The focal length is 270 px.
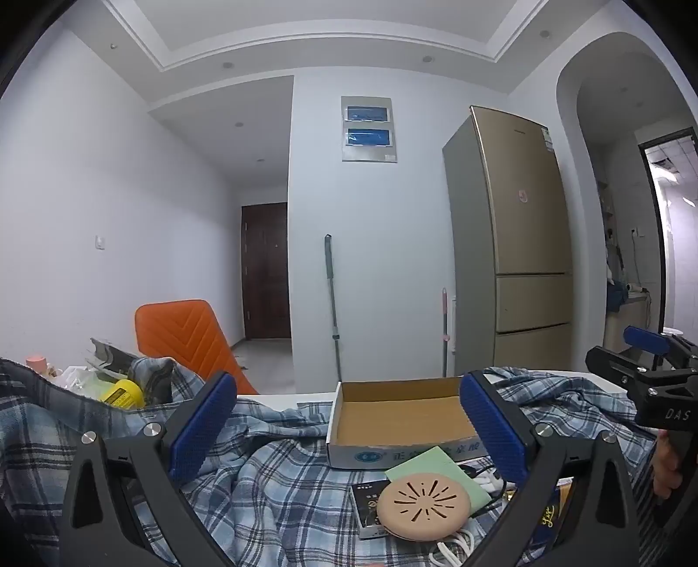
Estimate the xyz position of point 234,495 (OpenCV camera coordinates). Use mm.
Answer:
(-114, 200, 194)

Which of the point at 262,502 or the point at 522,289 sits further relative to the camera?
the point at 522,289

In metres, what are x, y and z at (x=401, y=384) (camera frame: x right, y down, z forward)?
(0.091, 0.157, 0.444)

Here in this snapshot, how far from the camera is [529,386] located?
0.37 meters

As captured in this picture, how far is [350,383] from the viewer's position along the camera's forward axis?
0.45 metres

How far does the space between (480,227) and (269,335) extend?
3601mm

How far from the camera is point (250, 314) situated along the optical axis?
403.3 cm

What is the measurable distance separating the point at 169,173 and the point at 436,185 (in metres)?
2.29

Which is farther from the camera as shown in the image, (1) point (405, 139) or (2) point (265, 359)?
(2) point (265, 359)

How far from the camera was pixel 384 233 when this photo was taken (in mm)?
1469

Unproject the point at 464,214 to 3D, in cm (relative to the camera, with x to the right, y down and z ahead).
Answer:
(60.8, -42.0, 127.1)

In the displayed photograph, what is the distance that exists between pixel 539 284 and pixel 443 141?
3.516 feet

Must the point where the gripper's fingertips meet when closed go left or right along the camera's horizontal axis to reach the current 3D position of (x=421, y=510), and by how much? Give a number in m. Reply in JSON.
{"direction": "right", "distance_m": 0.061}

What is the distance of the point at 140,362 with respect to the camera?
0.26 metres

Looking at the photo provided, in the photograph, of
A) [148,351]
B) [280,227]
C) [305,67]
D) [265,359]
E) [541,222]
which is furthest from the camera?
[280,227]

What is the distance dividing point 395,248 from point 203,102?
1.93m

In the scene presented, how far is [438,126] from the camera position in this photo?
56.79 inches

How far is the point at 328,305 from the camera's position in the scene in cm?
147.4

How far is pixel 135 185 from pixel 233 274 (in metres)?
2.35

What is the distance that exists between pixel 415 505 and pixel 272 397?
381mm

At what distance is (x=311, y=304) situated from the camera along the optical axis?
1.47 m

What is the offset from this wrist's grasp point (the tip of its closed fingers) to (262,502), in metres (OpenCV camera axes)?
(-0.081, 0.162, 0.057)

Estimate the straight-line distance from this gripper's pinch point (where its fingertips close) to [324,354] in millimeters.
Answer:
1393

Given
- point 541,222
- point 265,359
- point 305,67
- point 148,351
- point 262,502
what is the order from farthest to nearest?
point 265,359 → point 305,67 → point 541,222 → point 148,351 → point 262,502

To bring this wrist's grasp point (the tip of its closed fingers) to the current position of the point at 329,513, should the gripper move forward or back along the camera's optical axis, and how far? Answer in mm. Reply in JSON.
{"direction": "forward", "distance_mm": 68}

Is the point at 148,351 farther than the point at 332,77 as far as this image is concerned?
No

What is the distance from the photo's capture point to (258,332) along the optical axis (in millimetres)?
4046
